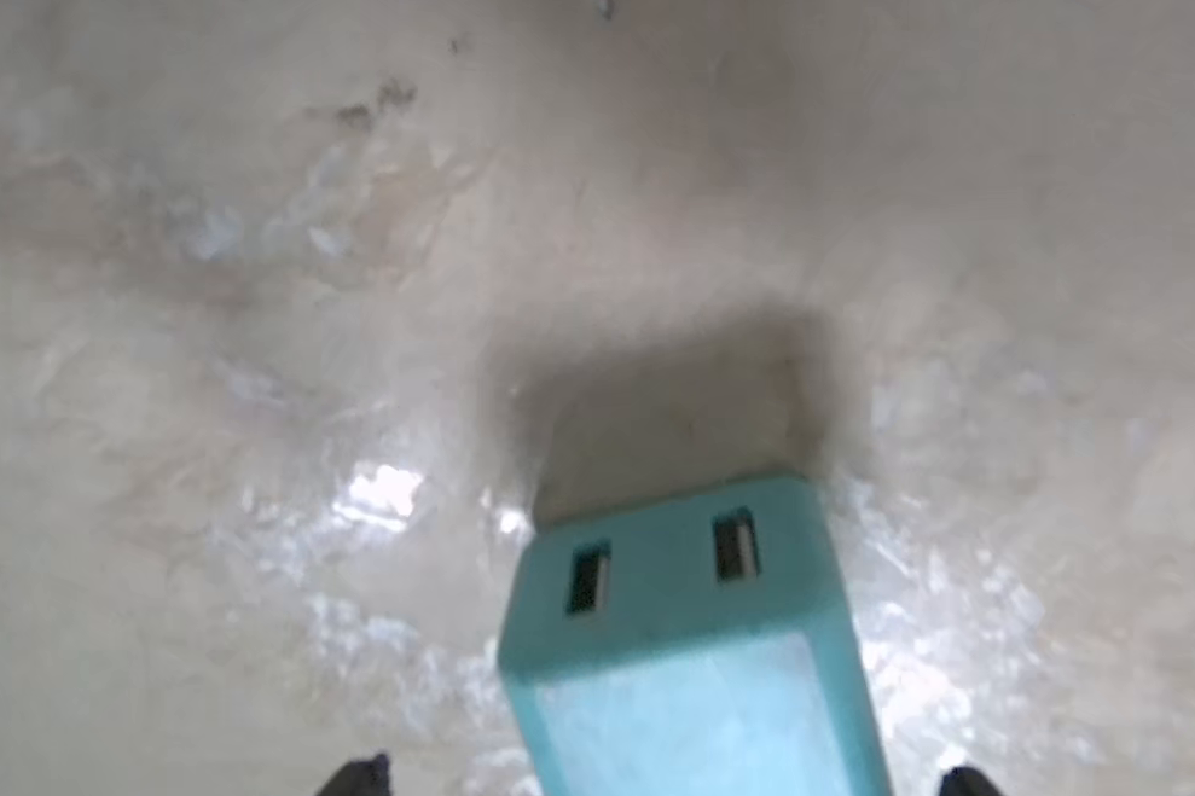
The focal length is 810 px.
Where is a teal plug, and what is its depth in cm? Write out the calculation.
Location: (679, 654)
Edge pixels: (530, 754), (864, 676)
Apparent size = √((864 − 530)² + (754 − 676)²) = 343 px
True size ≈ 3.9 cm
Depth = focal length × true size / apparent size = 810 × 3.9 / 343 = 9.2 cm
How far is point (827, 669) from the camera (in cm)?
8.7
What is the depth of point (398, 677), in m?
0.12
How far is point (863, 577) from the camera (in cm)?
11.3
